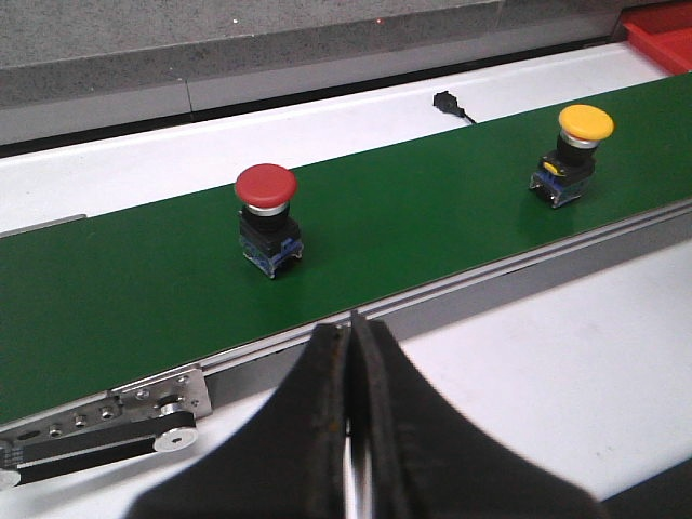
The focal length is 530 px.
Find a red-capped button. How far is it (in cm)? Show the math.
Location: (265, 186)
Edges: (235, 185), (296, 185)
Size in pixels = 296 - 235 = 61 px
Physical size ≈ 3.7 cm
Depth = focal length × physical size / size in pixels = 530 × 3.7 / 61 = 32.1 cm
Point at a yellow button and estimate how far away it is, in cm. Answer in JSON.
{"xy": [587, 123], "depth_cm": 37.9}
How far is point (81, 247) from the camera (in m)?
0.384
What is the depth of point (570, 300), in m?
0.451
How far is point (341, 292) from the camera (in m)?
0.366
